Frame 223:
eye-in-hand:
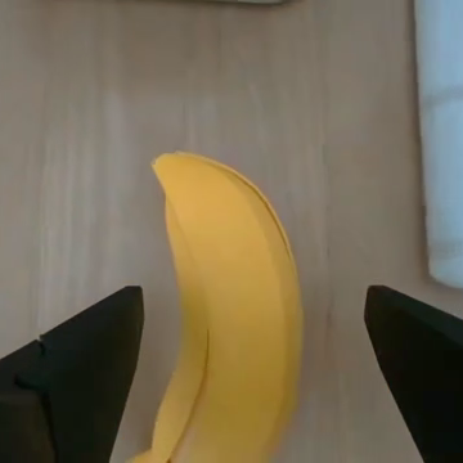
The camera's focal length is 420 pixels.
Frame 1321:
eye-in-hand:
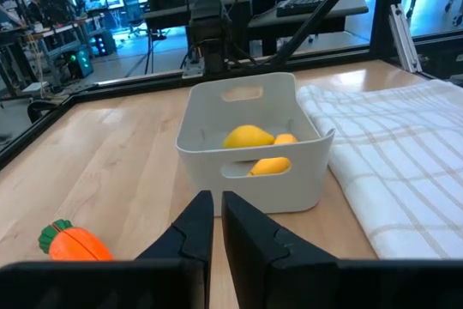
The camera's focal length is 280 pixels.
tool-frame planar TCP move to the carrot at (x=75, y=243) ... Left 0.113 meters, down 0.096 meters.
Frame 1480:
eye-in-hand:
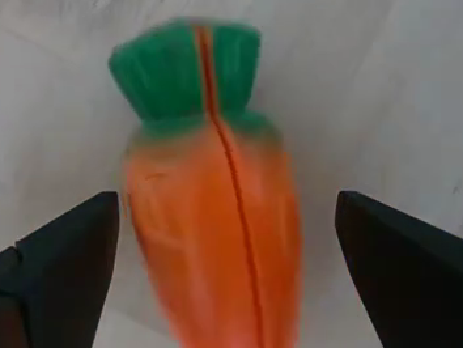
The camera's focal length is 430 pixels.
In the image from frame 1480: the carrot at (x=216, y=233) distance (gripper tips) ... 0.021 meters.
